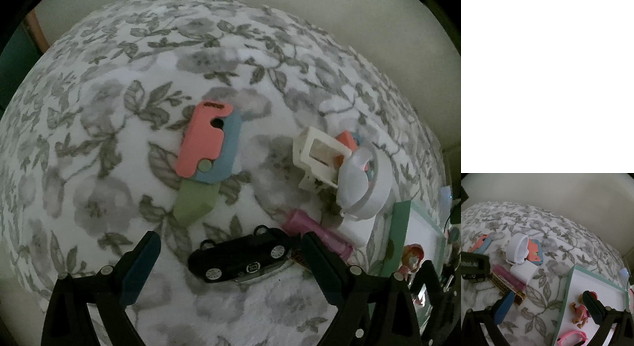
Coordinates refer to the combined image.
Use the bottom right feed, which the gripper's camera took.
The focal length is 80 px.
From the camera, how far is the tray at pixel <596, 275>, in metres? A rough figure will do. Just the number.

0.19

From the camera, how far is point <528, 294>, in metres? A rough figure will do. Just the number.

0.15

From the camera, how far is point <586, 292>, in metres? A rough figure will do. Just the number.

0.09

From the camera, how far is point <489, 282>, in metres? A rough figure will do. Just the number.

0.14

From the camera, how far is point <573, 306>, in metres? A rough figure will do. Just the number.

0.14

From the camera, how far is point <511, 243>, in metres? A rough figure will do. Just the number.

0.12

